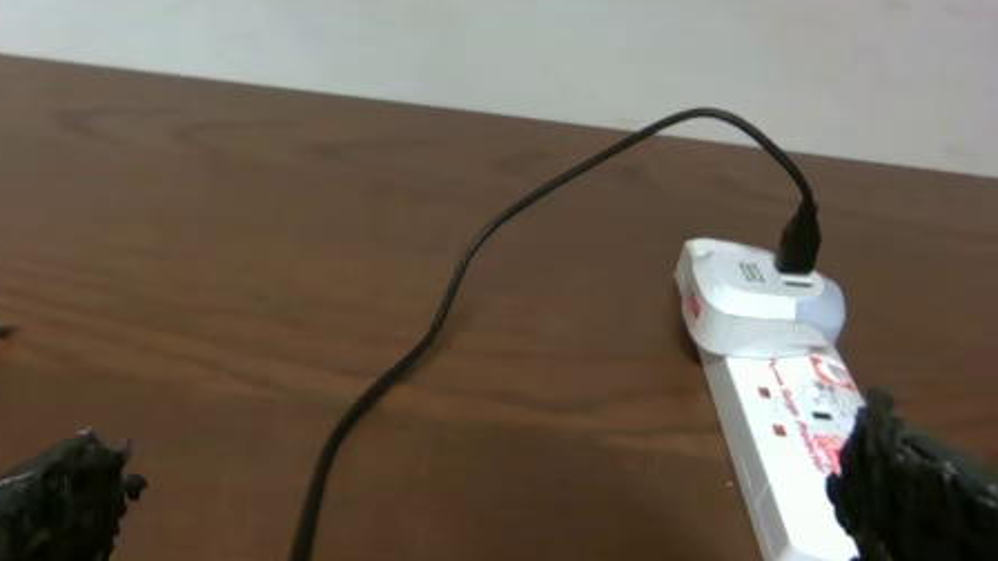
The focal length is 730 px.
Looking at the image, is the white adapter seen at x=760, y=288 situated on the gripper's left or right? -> right
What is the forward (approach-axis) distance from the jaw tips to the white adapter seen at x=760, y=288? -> about 218 mm
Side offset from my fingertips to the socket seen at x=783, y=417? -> 135 mm right
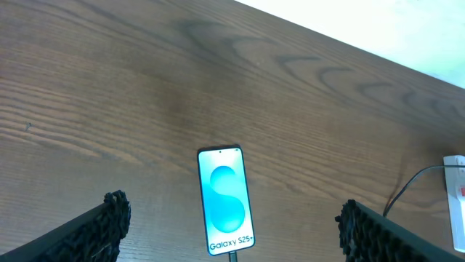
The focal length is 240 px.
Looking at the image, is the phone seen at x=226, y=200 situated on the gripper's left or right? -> left
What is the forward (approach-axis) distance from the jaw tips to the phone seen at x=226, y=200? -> about 212 mm
